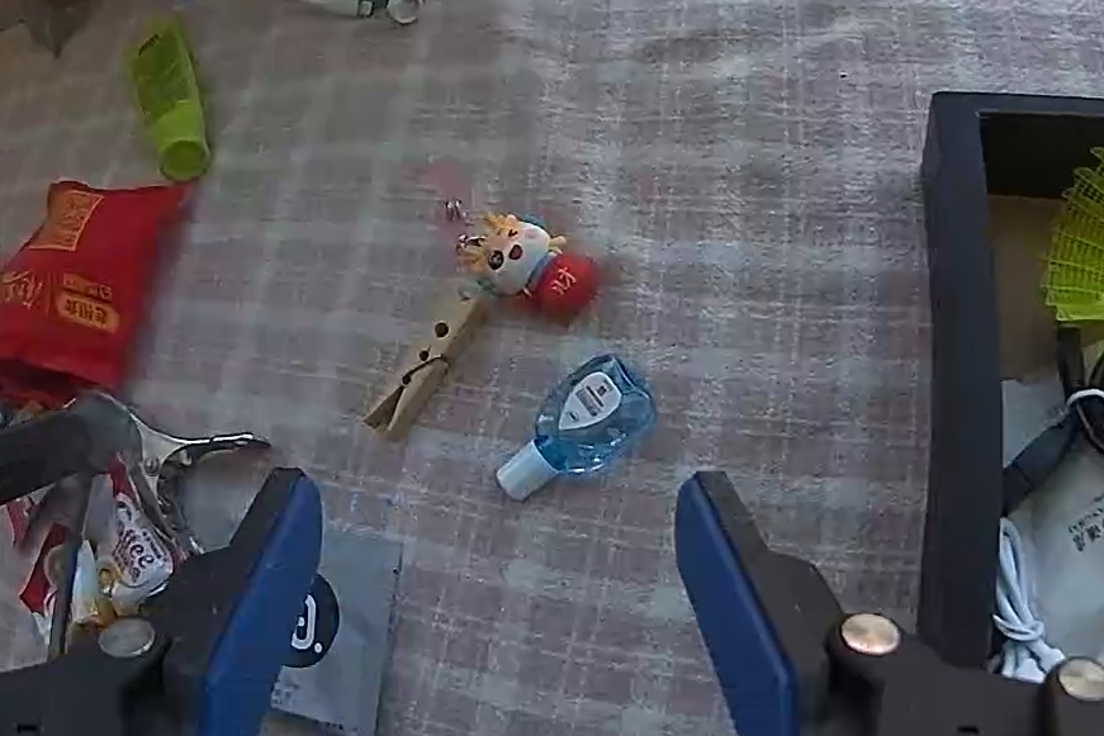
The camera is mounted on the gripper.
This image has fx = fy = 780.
(1) For a robot that picked up the green tube, which way would it carry it to reach the hand sanitizer bottle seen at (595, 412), left or right in the frame?
Solution: Right
(2) Would carrying the green tube to the hand sanitizer bottle move it farther from the camera or closer to the camera?
Solution: Closer
(3) Is the width of the hand sanitizer bottle greater than 0.06 m? Answer yes or no.
Solution: No
(4) To get to the hand sanitizer bottle, does the green tube need to travel up or down in the frame?
Solution: Down
